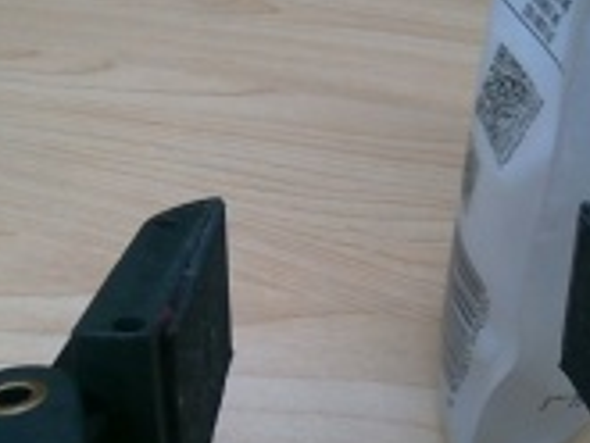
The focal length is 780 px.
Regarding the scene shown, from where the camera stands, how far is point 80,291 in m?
0.213

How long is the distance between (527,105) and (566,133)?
1.1 centimetres

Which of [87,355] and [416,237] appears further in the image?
[416,237]

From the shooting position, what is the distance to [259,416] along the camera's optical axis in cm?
18.0

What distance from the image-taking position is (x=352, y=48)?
308mm

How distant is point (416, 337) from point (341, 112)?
10.5cm

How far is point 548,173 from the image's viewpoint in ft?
0.366

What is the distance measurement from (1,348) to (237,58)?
0.151 metres

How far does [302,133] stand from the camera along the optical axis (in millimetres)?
266

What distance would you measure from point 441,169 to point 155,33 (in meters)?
0.140

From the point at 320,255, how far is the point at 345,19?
143 millimetres

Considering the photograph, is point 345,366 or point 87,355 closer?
point 87,355

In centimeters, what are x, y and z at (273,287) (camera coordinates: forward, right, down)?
(21.1, -0.5, 1.8)

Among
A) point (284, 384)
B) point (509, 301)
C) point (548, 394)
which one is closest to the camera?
point (509, 301)

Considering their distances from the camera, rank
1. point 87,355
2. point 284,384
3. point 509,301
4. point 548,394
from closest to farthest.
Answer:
point 87,355
point 509,301
point 548,394
point 284,384

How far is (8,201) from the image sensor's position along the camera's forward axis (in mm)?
242

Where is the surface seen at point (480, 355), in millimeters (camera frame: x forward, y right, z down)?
(141, 34, 25)

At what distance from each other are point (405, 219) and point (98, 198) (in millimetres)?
94

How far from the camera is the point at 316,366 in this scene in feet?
0.625

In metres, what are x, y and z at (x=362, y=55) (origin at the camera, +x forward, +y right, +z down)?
(0.305, 0.027, -0.065)

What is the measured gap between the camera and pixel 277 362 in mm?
192

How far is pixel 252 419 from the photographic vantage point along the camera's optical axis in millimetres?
180

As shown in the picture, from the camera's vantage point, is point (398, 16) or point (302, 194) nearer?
point (302, 194)
